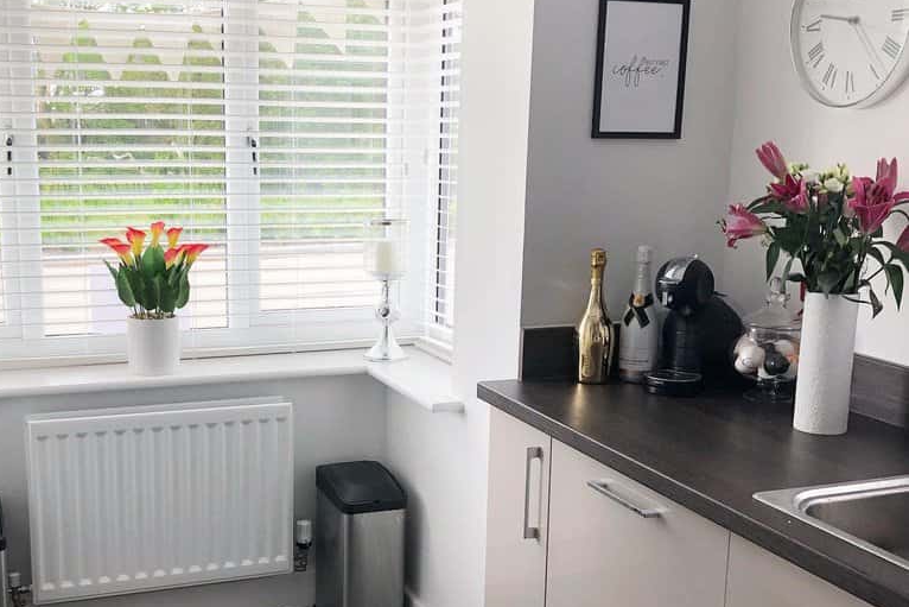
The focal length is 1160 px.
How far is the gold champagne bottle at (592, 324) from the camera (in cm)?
273.8
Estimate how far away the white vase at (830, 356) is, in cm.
227.5
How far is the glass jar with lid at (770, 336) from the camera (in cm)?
254.5
